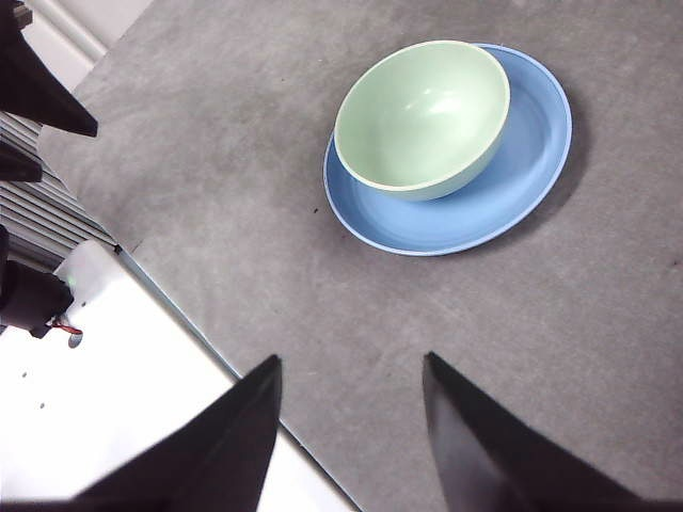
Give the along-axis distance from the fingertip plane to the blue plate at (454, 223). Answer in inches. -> 10.2in
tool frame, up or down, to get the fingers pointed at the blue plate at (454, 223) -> down
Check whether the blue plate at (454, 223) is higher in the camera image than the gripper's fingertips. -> yes
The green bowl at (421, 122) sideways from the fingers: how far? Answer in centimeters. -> right: 6.1cm
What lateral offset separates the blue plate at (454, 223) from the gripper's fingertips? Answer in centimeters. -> right: 8.2cm
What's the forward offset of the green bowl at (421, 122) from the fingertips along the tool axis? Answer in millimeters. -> 325mm
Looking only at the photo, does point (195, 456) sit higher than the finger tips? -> no
